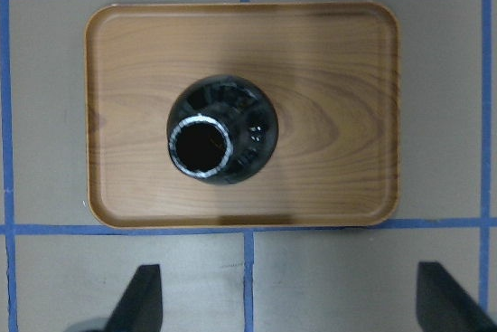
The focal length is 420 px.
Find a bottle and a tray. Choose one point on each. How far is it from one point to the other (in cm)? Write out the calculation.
Bottle: at (221, 123), depth ≈ 22.8 cm
Tray: at (322, 60), depth ≈ 42.1 cm
Difference in the image plane ≈ 10.6 cm
Depth difference = 42.1 − 22.8 = 19.3 cm
Distance = √(difference in the image plane² + depth difference²) = √(10.6² + 19.3²) = 22.0 cm
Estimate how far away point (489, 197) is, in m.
0.429
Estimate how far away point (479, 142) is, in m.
0.427
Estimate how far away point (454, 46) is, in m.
0.423
